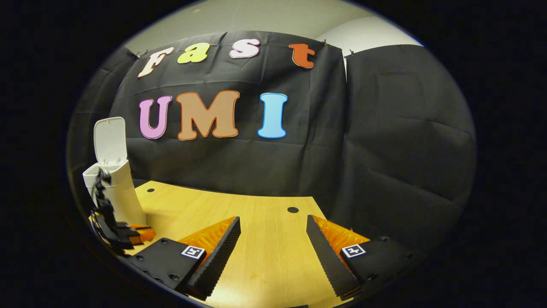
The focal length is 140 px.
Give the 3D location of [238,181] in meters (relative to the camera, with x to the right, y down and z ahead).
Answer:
(-0.182, 0.097, 0.831)

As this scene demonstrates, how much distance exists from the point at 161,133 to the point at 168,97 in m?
0.274

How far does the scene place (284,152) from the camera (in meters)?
0.801

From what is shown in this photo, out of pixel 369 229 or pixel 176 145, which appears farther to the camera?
pixel 176 145

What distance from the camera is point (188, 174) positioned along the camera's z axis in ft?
2.602

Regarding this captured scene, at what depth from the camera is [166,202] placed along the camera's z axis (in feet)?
1.845

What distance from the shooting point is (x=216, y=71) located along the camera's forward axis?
0.627 meters

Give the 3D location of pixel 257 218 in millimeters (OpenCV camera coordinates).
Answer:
(-48, 251, 574)

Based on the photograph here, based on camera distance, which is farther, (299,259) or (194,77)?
(194,77)

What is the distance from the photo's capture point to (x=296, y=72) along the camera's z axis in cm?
67.0

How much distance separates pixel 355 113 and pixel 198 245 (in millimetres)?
959

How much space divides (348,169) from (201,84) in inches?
42.90

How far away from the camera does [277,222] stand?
555mm

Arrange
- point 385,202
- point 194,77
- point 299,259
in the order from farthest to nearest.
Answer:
point 194,77 → point 385,202 → point 299,259

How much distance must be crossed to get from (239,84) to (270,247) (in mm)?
899

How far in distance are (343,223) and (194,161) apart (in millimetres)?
1063

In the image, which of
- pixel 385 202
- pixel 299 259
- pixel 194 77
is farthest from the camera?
pixel 194 77

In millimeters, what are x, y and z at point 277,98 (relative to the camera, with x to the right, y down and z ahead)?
(51, -441, 713)

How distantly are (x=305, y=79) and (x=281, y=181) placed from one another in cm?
73.8

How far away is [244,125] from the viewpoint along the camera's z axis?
2.432 feet

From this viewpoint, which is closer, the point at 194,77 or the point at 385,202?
the point at 385,202

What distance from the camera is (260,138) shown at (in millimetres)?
770

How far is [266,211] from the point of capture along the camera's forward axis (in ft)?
2.086
